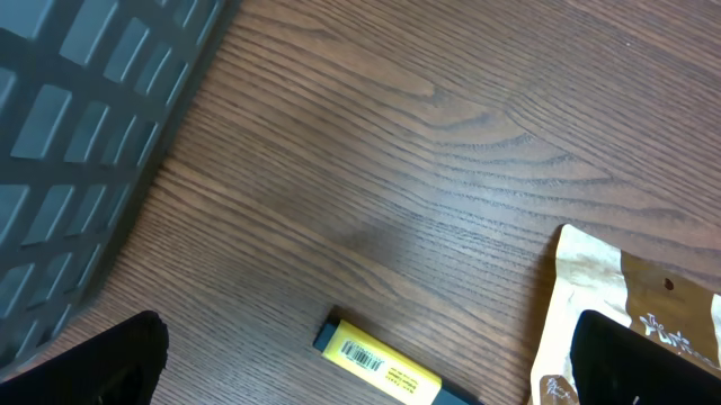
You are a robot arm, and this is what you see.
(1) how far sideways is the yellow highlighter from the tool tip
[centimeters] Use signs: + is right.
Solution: -0.9
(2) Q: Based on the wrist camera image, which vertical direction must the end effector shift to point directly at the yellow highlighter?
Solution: down
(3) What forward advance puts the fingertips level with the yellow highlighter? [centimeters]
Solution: 9.3
